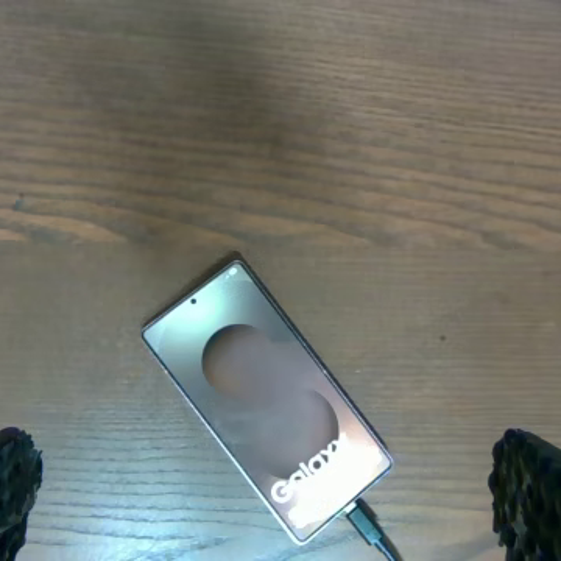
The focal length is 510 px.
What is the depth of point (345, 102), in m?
0.352
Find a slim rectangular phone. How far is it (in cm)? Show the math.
Pixel: (290, 429)
Endpoints: (187, 292), (348, 504)
Span in the image = √((348 − 187)² + (504 − 292)²) = 266 px
True span ≈ 16.3 cm
Depth = focal length × true span / span in the image = 510 × 16.3 / 266 = 31.3 cm
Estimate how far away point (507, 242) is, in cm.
35.6
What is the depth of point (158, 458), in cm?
30.5
